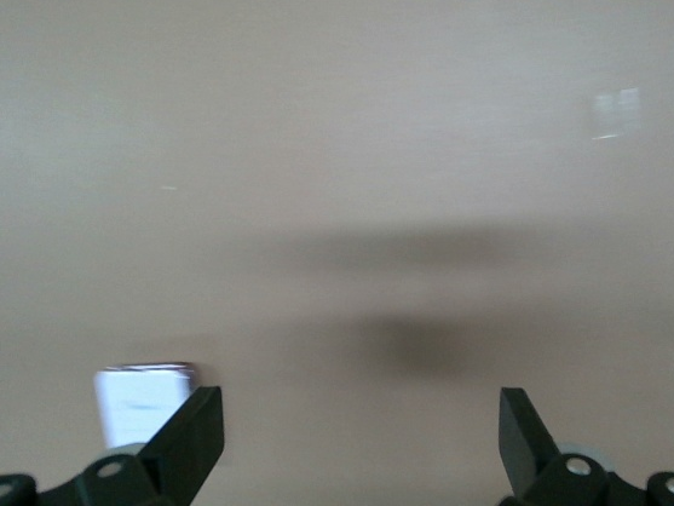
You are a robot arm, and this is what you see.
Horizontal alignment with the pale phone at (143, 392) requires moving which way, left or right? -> left
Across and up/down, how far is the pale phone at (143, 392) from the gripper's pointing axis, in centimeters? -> left 18.1; down 8.7
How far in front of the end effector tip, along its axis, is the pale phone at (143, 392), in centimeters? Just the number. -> 18.7
